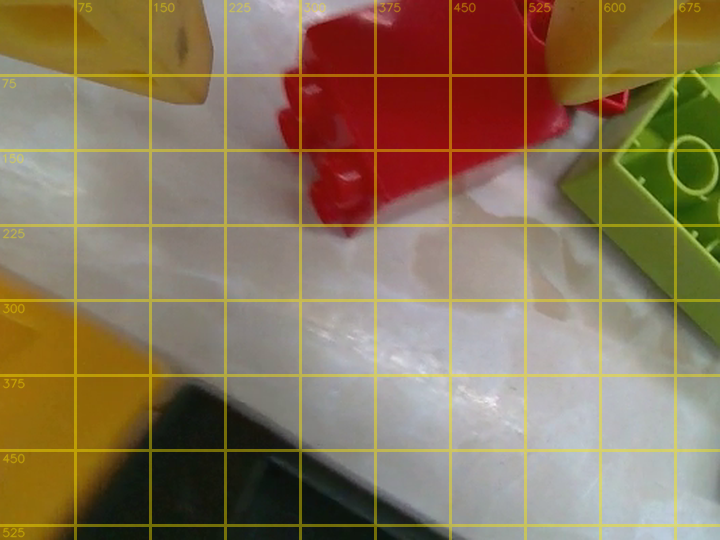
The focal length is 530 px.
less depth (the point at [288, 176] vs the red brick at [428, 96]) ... the red brick at [428, 96]
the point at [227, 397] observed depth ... 4 inches
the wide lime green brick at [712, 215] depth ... 4 inches
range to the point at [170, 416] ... 3 inches
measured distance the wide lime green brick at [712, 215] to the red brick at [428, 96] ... 3 inches
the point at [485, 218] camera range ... 5 inches
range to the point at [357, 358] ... 4 inches
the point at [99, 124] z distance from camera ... 4 inches
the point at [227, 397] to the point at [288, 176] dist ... 2 inches
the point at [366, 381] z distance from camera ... 4 inches
